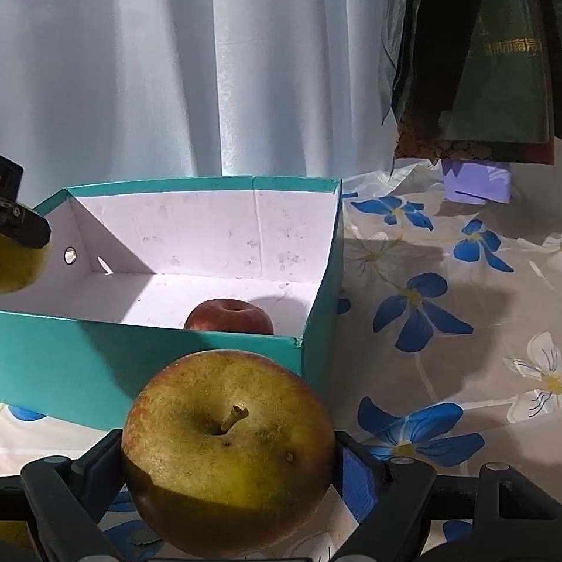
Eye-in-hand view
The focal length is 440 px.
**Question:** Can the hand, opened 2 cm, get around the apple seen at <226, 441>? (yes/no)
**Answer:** no

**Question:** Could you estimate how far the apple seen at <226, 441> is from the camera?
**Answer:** 10.8 cm

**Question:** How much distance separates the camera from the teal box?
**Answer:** 24.7 cm

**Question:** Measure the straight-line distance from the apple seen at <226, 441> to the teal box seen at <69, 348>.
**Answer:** 16.8 cm

